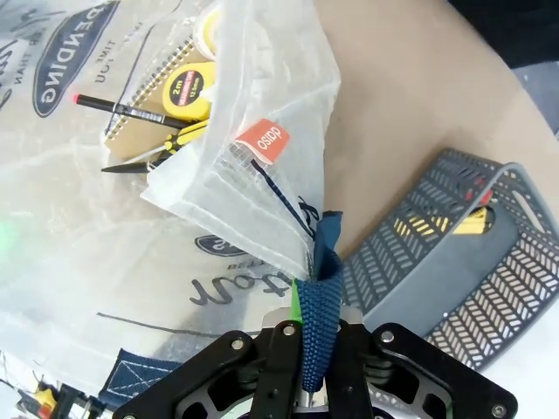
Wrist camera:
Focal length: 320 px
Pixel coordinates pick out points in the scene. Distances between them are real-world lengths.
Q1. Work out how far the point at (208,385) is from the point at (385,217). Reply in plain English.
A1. The straight-line distance between the point at (208,385) and the point at (385,217) is 31.5 cm.

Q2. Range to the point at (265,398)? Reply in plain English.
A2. The z-distance from the camera to the point at (265,398) is 7.4 cm.

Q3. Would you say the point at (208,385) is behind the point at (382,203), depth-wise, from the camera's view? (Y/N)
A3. N

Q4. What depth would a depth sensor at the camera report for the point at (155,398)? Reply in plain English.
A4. In camera coordinates, the point at (155,398) has a depth of 7.5 cm.

